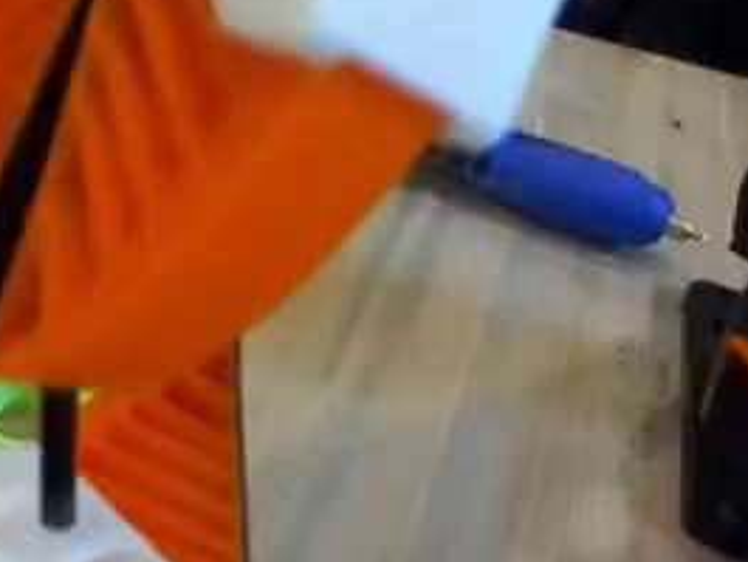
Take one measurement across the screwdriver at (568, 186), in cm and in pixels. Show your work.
Real size ≈ 4.8 cm
Opposite edges: (554, 230), (581, 149)
Size in pixels = √((581 - 554)² + (230 - 149)²) = 85 px
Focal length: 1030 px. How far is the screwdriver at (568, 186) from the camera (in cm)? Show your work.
Distance from the camera = focal length · real size / size in pixels = 1030 · 4.8 / 85 = 58.2 cm
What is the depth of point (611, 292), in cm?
55.6
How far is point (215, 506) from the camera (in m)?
0.148
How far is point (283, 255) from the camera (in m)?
0.121
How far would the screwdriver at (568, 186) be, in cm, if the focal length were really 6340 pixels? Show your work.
Distance from the camera = focal length · real size / size in pixels = 6340 · 4.8 / 85 = 358.0 cm
